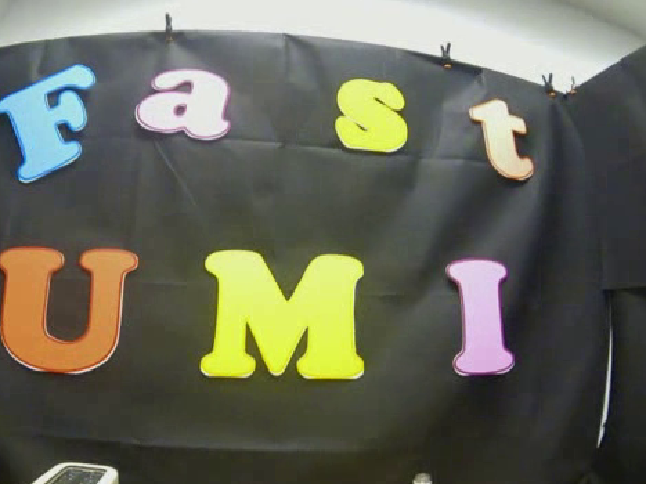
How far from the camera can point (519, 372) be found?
0.916 meters

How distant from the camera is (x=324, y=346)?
2.932 ft

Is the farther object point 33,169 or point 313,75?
point 313,75

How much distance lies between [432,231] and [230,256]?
1.521 ft

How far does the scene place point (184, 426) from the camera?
2.550 ft

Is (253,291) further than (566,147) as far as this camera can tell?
No

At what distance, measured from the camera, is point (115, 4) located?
52.13 inches

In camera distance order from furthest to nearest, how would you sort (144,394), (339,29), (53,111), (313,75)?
(339,29), (313,75), (53,111), (144,394)

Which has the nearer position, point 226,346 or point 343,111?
point 226,346

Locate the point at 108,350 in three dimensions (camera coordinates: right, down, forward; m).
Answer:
(-0.432, 0.242, 0.791)

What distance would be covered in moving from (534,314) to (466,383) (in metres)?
0.264

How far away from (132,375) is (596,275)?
116.9cm

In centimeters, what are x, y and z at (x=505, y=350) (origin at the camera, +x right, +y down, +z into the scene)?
(43.2, 25.8, 93.5)

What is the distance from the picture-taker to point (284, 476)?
773mm

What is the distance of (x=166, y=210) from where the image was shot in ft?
2.974

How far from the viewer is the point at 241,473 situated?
76.1 centimetres

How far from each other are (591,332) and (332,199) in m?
0.753

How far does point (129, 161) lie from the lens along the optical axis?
0.915 meters

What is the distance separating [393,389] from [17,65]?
1.345 m

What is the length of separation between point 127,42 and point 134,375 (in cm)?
99.5

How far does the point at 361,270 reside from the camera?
969 millimetres

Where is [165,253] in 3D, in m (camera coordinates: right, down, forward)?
(-0.327, 0.022, 0.881)

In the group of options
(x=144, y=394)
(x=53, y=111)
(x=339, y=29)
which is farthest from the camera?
(x=339, y=29)
